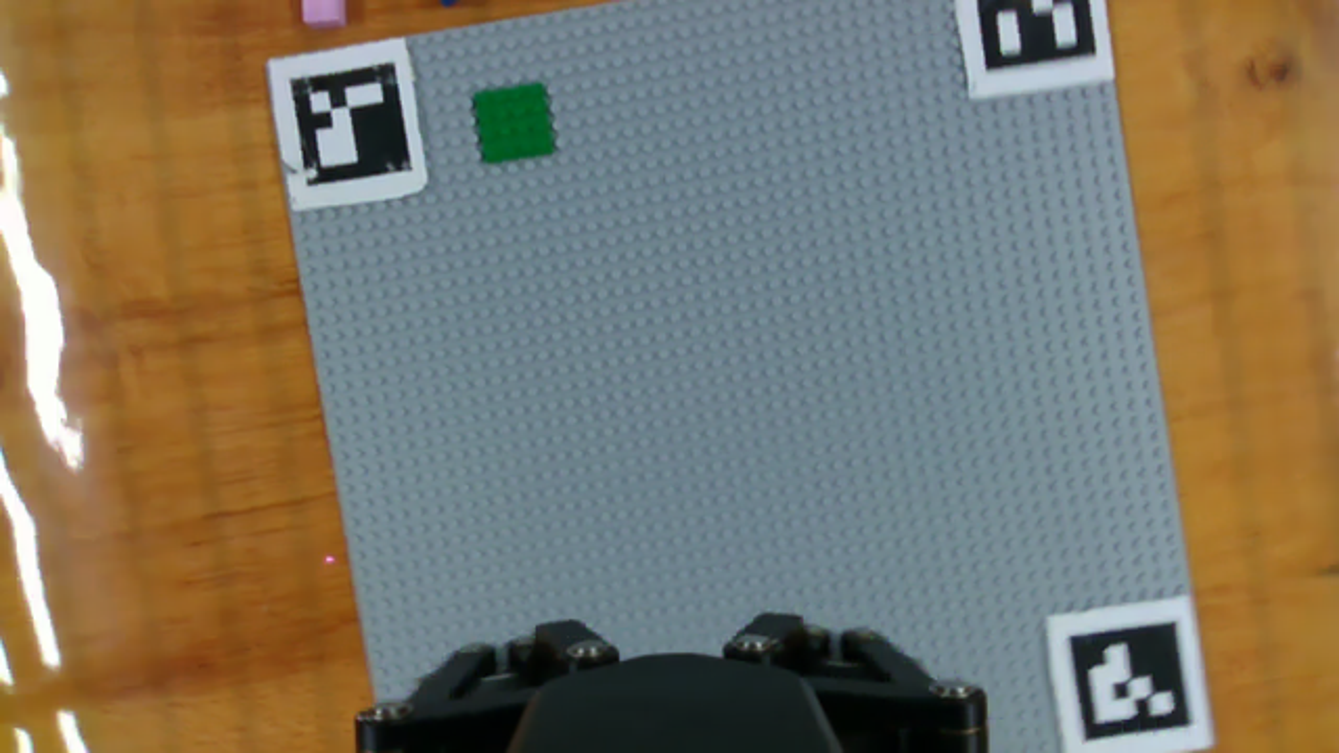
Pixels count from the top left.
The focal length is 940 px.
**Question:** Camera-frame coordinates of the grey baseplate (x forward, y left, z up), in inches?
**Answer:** (17.2, -1.1, 0.5)

